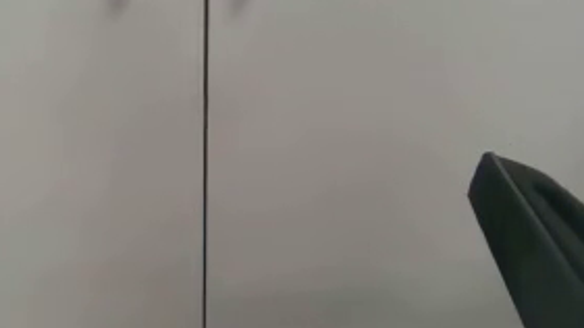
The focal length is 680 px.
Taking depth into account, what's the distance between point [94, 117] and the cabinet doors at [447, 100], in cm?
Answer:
around 24.7 cm
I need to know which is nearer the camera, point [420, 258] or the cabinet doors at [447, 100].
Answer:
the cabinet doors at [447, 100]
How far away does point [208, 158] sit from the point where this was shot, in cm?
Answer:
around 49.9 cm
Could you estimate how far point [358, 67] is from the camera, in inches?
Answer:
around 18.5 in
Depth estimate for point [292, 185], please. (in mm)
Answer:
around 530 mm
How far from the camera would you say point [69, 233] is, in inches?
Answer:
around 20.8 in
